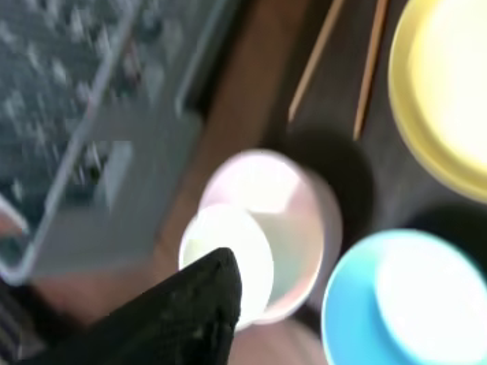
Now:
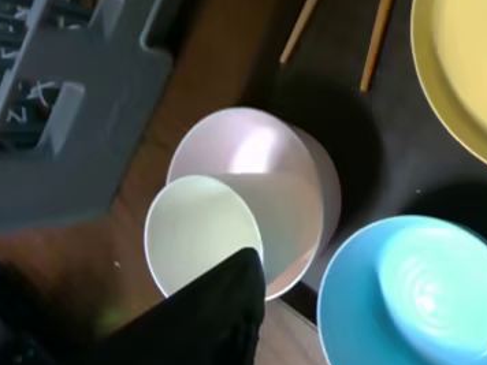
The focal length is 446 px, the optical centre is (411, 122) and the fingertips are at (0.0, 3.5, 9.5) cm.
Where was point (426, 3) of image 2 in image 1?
[403, 51]
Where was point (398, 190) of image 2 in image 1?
[389, 218]
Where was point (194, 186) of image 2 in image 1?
[221, 215]
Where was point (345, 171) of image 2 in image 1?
[346, 207]
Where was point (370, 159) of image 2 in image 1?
[365, 195]
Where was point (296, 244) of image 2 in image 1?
[301, 268]
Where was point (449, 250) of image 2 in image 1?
[434, 262]
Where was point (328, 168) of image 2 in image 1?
[330, 202]
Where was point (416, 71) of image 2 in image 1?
[396, 110]
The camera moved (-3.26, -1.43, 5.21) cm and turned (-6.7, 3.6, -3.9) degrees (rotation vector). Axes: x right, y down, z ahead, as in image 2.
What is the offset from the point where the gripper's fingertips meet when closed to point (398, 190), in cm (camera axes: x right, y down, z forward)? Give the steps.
Match in image 1: (389, 218)
Lens distortion: small
With the camera's turn undone = (389, 218) rotated by (6.7, -3.6, 3.9) degrees = (357, 162)
Shift in x = 357 - 398 = -41 px
Pixels from centre = 357 - 411 = -54 px
Depth = (focal length × move right - pixels from centre × move ahead) / shift = (446 × (-3.26) - (-54) × 5.21) / (-41) = (-1453.96 - (-281.34)) / (-41) = -1172.62 / (-41) = 28.6 cm
Right of the camera = (x - centre x) × depth / focal length = (398 - 411) × 28.6 / 446 = -0.8 cm
Down from the camera = (y - centre y) × depth / focal length = (190 - 122) × 28.6 / 446 = 4.4 cm
From the fingertips = (right, down, depth) - fingertips = (-0.8, 4.4, 28.6) - (0.0, 3.5, 9.5) = (-0.8, 0.9, 19.1) cm
Is that point where the fingertips would close? no
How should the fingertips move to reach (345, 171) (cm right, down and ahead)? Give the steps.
Match in image 1: (346, 207)
Lens distortion: small
With the camera's turn undone = (346, 207) rotated by (6.7, -3.6, 3.9) degrees = (314, 149)
Shift in x = 314 - 345 = -31 px
Pixels from centre = 314 - 411 = -97 px
Depth = (focal length × move right - pixels from centre × move ahead) / shift = (446 × (-3.26) - (-97) × 5.21) / (-31) = (-1453.96 - (-505.37)) / (-31) = -948.59 / (-31) = 30.6 cm
Right of the camera = (x - centre x) × depth / focal length = (345 - 411) × 30.6 / 446 = -4.5 cm
Down from the camera = (y - centre y) × depth / focal length = (171 - 122) × 30.6 / 446 = 3.4 cm
From the fingertips = (right, down, depth) - fingertips = (-4.5, 3.4, 30.6) - (0.0, 3.5, 9.5) = (-4.5, -0.1, 21.1) cm
Is that point where the fingertips would close? no
